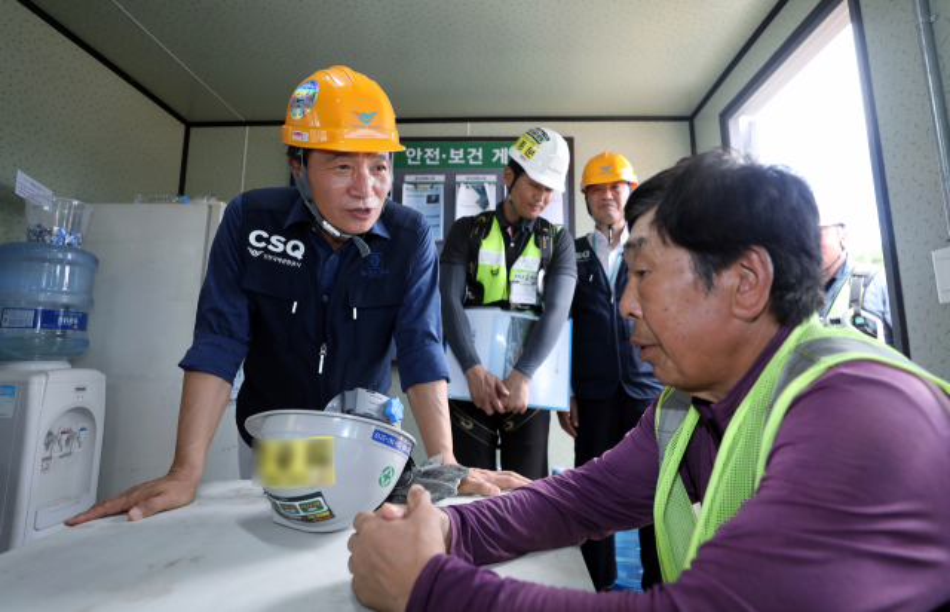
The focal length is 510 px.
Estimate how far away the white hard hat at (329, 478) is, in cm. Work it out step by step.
Edge pixels: (254, 444), (415, 444)
True size ≈ 21.4 cm
Apparent size = 415 - 254 = 161 px
Depth = focal length * true size / apparent size = 510 * 21.4 / 161 = 67.8 cm
